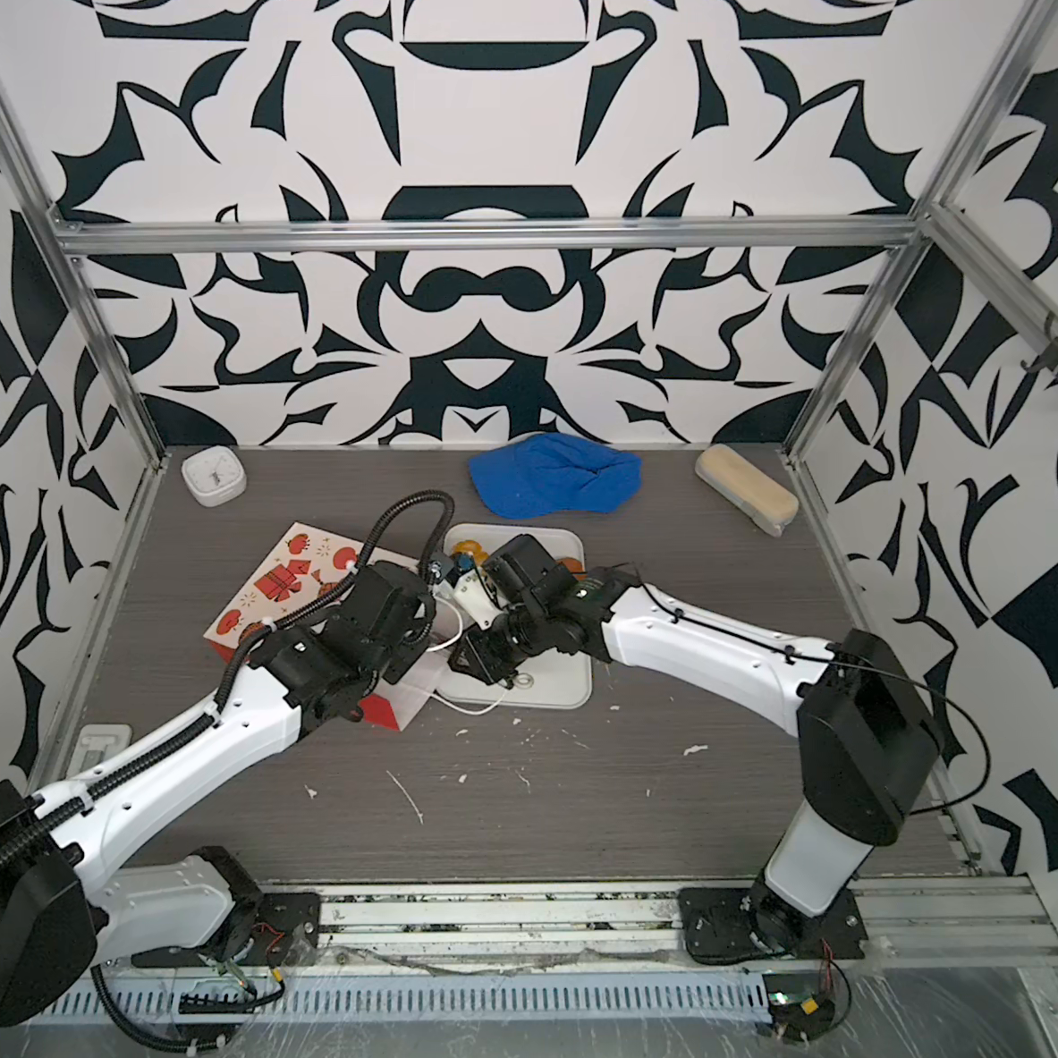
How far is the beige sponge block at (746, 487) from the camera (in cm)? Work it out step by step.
Edges: (701, 450), (792, 524)
Physical size ≈ 18.9 cm
Size in the image = √((792 − 701)² + (524 − 450)²) = 117 px
Focal length ≈ 680 px
Depth = focal length × physical size / size in the image = 680 × 18.9 / 117 = 109.8 cm
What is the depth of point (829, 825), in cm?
50.6
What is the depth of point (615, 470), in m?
1.155
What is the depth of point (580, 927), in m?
0.762
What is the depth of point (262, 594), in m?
0.910
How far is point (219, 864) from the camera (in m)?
0.663
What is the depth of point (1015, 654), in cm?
78.4
